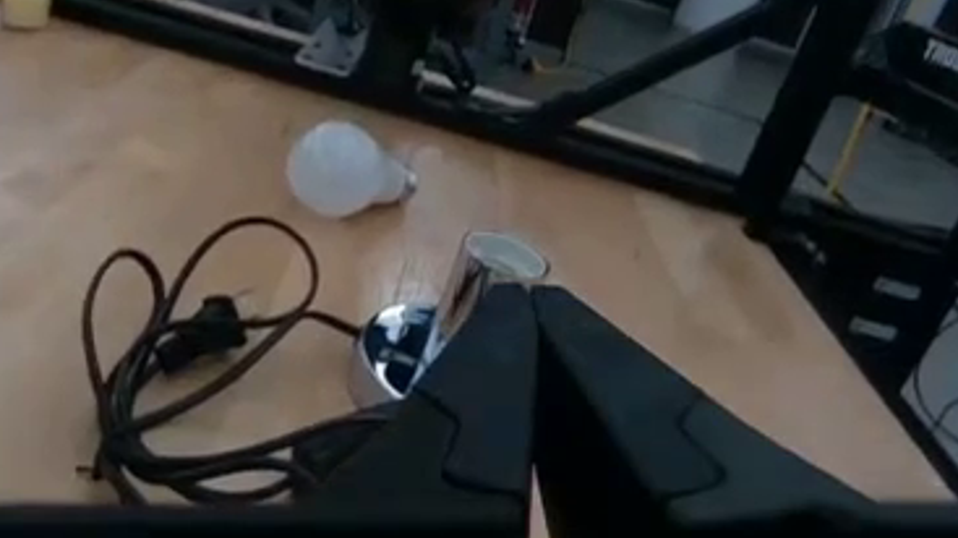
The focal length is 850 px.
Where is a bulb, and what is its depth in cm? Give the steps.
Location: (345, 176)
Endpoints: (302, 138), (373, 203)
Apparent span = sqrt((373 - 302)^2 + (203 - 138)^2) = 96 px
Physical span ≈ 6.1 cm
Distance from the camera = focal length * physical span / apparent span = 850 * 6.1 / 96 = 54.0 cm
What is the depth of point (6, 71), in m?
0.592
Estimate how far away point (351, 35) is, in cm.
79.3
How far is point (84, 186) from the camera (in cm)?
48.0
